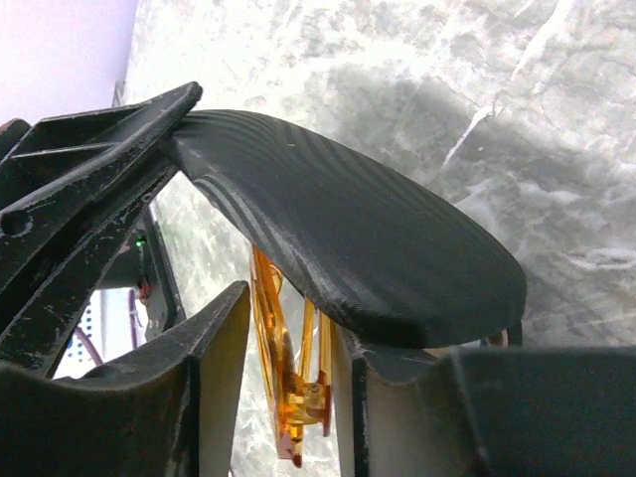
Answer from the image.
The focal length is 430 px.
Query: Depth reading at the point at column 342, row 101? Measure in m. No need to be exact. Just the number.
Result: 0.21
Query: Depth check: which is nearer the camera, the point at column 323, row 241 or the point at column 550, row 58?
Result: point at column 323, row 241
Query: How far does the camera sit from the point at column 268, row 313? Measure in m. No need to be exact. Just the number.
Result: 0.16
